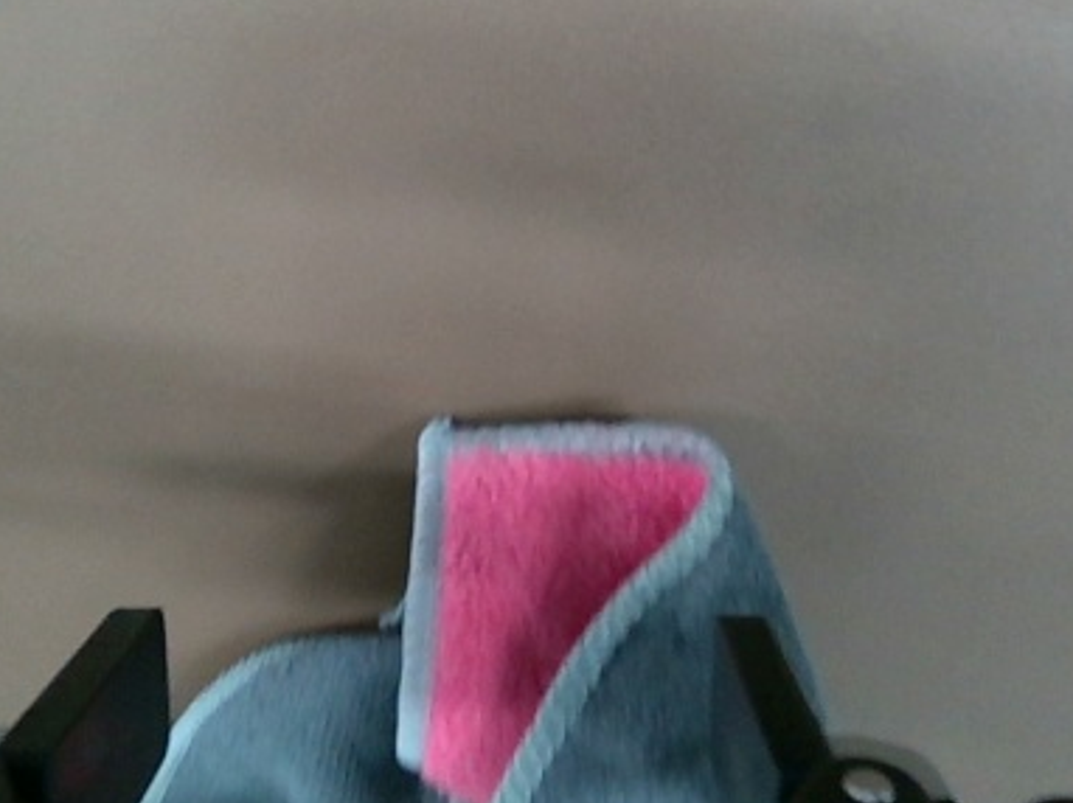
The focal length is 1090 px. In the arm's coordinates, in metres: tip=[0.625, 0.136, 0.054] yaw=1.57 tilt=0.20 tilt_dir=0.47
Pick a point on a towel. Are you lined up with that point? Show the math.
Towel: pixel (543, 703)
Going straight down, the gripper lands at: (441, 528)
Gap right in the picture: about 0.015 m
Gap up in the picture: about -0.020 m
Picture right, in the arm's axes = (cos(yaw), sin(yaw)) = (cos(1.57), sin(1.57)) = (0.001, 1.000)
Picture up, in the arm's axes = (-sin(yaw), cos(yaw)) = (-1.000, 0.001)
Move = gap right * picture right + gap up * picture up = 0.015 * (0.001, 1.000) + (-0.020) * (-1.000, 0.001) = (0.020, 0.015) m
Goal = tip + move = (0.625, 0.136) + (0.020, 0.015) = (0.645, 0.151) m
Distance to move = sqrt(0.020^2 + 0.015^2) = 0.025 m
Lined up (within 0.02 m)? 0.025 >= 0.02, so no
